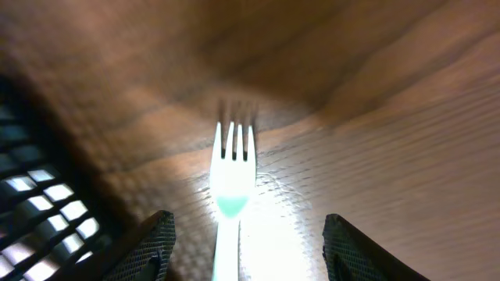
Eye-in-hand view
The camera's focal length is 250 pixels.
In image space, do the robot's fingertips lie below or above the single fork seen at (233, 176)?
below
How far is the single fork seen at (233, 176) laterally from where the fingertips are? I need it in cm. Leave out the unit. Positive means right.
-0.8
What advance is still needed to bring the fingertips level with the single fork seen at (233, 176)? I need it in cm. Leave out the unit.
5.2
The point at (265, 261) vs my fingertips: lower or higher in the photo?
lower
